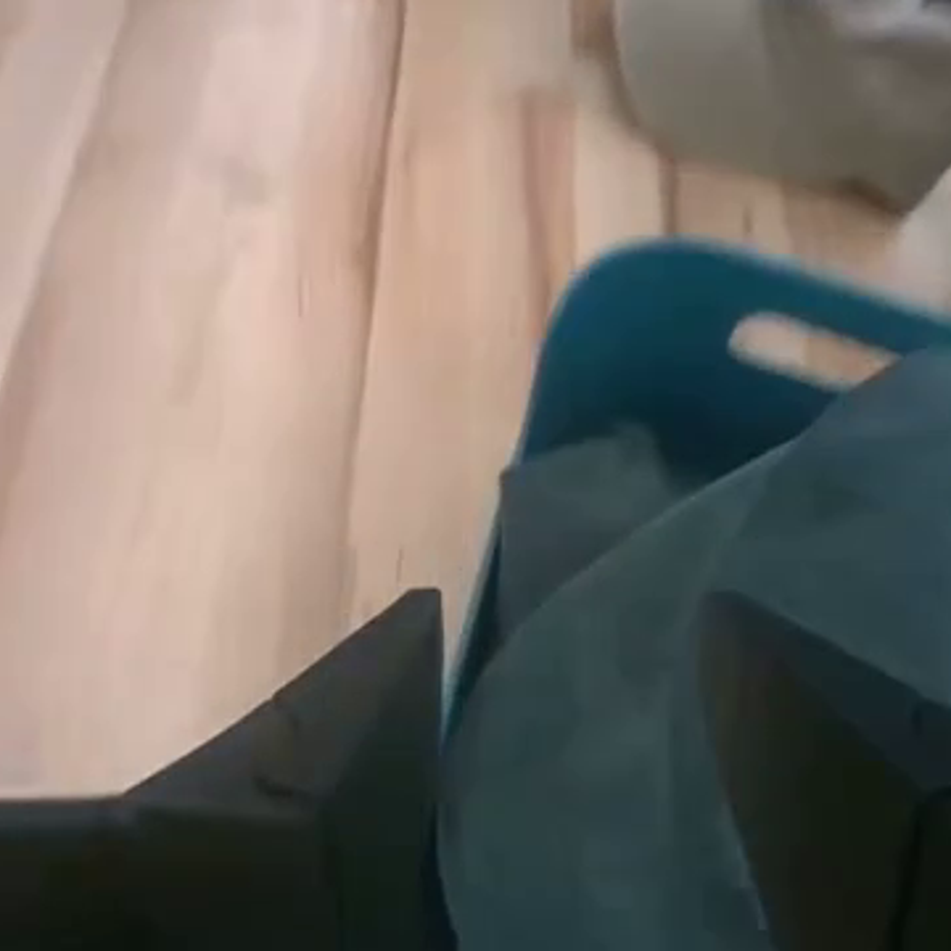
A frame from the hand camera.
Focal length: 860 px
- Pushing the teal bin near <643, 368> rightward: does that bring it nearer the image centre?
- No.
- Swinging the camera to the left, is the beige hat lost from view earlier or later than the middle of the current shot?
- Earlier.
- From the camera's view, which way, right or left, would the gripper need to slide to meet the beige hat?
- Right.
